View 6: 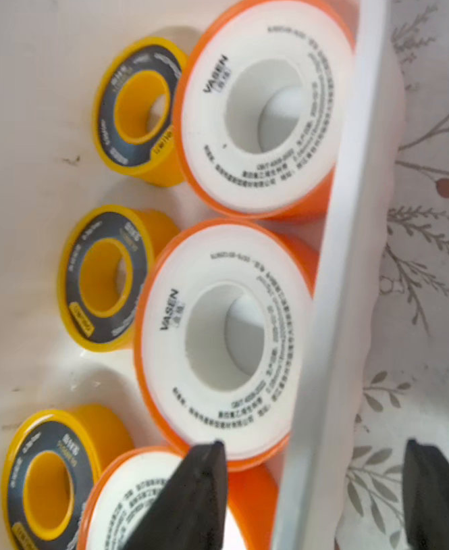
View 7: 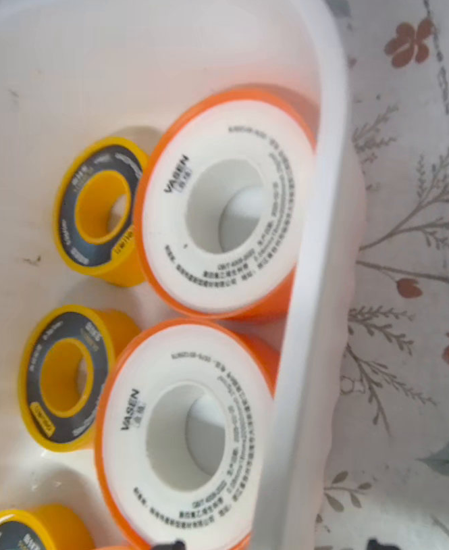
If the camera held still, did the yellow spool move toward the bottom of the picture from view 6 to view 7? yes
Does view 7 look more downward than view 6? no
